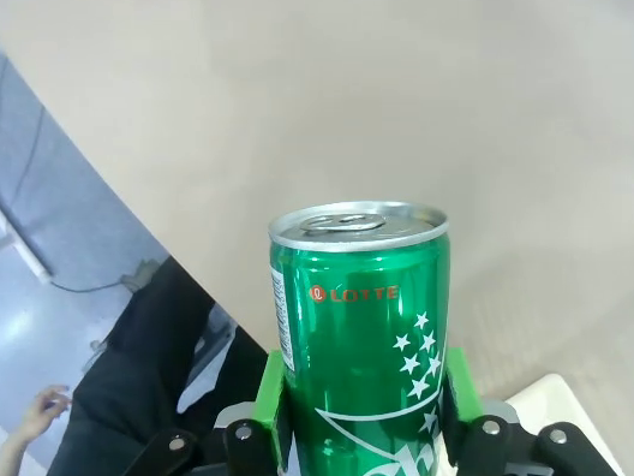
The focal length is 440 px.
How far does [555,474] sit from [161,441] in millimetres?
97

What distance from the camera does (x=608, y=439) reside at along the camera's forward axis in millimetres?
414

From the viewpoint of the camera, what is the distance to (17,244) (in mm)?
1596

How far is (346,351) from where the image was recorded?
109 mm

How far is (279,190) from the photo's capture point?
389mm

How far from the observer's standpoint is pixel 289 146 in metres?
0.373

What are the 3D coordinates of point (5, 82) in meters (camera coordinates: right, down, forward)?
(-1.313, -0.663, 1.414)

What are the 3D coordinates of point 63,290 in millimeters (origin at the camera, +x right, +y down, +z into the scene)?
(-1109, 214, 1669)

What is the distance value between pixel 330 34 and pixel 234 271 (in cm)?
23.9

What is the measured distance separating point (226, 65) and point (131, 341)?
0.512m

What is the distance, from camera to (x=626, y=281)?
0.350 meters

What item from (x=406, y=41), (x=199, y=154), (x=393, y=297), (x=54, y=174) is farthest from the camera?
(x=54, y=174)

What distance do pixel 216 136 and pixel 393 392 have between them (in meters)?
0.323

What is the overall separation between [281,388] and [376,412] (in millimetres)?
30

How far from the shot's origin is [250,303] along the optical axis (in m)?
0.437

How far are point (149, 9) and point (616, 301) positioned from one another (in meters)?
0.534

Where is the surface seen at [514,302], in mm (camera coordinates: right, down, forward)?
(187, 60, 381)

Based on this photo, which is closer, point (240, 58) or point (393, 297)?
point (393, 297)

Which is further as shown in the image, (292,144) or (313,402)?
(292,144)

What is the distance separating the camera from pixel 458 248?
0.375m

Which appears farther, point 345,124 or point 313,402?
point 345,124

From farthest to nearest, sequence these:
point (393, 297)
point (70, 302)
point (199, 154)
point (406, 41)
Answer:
1. point (70, 302)
2. point (199, 154)
3. point (406, 41)
4. point (393, 297)

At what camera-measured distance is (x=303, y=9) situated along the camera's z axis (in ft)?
1.082
